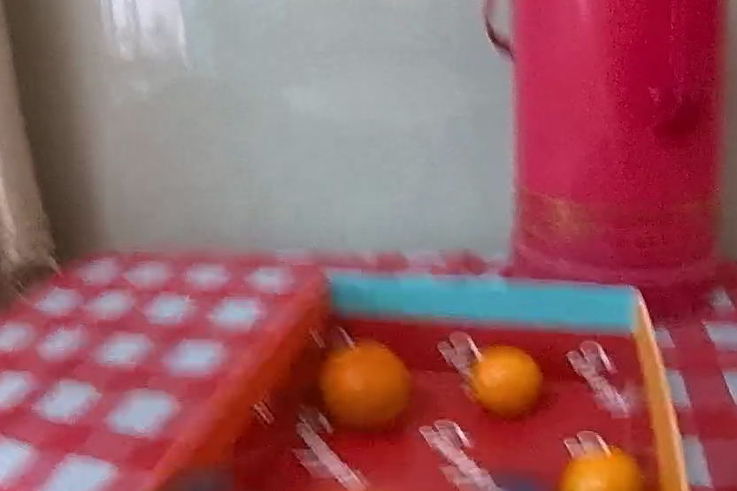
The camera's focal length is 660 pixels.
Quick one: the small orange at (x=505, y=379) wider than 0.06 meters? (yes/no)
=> No.
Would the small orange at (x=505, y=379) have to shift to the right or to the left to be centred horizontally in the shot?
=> Left.
